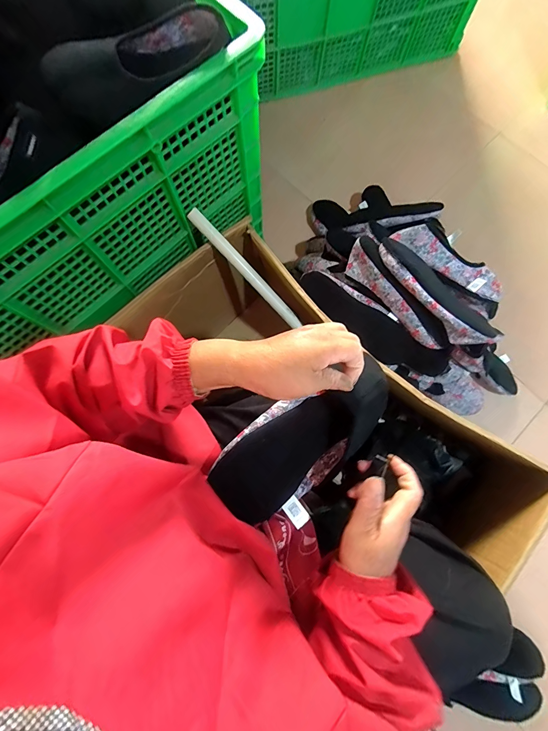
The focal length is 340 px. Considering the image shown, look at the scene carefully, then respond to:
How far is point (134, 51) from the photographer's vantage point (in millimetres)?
448

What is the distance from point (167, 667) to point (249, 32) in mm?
681

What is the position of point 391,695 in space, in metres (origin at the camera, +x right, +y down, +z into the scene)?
(0.104, 0.292, 0.299)

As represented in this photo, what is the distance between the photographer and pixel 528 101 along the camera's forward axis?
3.595 feet

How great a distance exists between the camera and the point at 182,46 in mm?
479

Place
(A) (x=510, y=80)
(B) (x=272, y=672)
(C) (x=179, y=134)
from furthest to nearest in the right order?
1. (A) (x=510, y=80)
2. (C) (x=179, y=134)
3. (B) (x=272, y=672)

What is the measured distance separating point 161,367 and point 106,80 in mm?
384

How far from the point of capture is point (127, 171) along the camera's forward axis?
47.3 centimetres

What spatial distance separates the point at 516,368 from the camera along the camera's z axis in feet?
2.968

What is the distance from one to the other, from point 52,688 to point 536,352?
3.710ft

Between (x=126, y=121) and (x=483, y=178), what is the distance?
100.8 cm

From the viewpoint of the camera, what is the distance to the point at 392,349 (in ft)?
2.226

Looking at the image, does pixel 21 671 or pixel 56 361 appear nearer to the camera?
pixel 21 671

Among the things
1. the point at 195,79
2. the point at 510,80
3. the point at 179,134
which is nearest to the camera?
the point at 195,79

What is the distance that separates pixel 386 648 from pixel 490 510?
1.606ft

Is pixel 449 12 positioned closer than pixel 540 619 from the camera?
No

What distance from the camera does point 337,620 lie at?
1.033 feet

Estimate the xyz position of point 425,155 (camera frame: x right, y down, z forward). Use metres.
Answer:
(0.461, -0.641, 1.031)

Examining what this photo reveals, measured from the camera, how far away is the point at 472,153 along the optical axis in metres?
1.014

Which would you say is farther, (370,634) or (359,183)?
(359,183)

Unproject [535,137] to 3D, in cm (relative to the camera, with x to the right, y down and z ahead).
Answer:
(80.6, -70.3, 104.2)

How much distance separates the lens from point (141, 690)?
0.204 meters

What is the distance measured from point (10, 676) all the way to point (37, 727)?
2.6 cm
